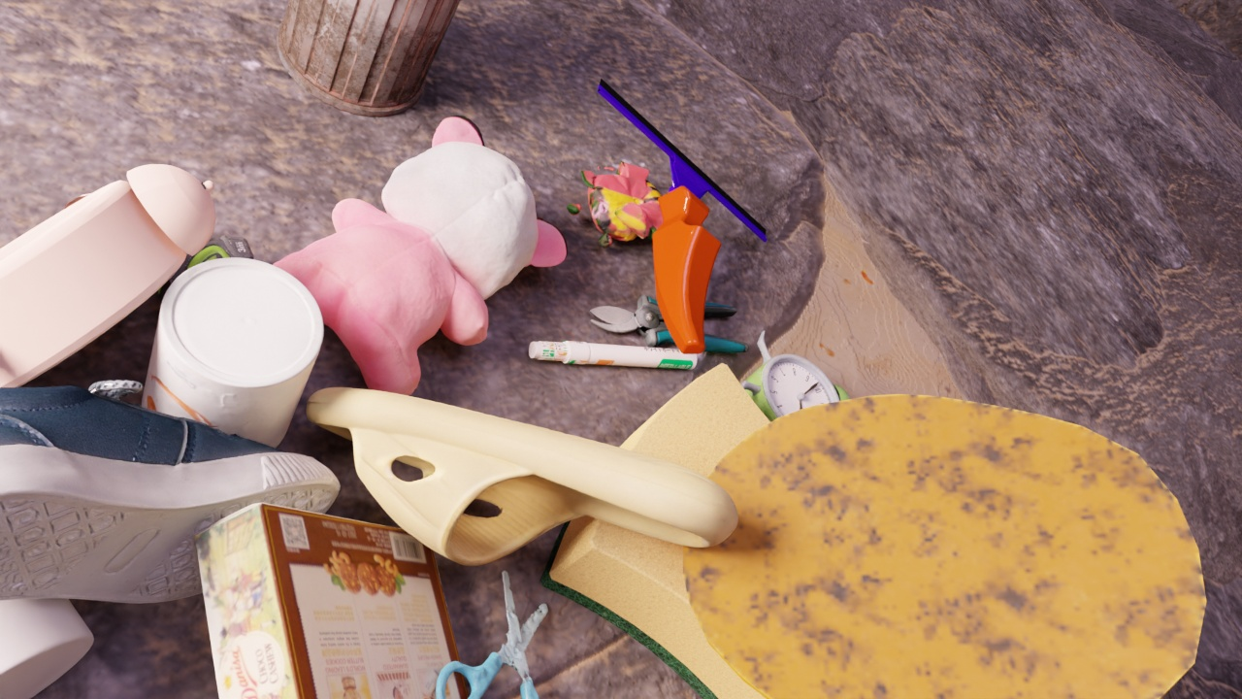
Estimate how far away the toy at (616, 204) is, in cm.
77.9
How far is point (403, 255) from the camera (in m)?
0.582
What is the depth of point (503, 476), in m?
0.462
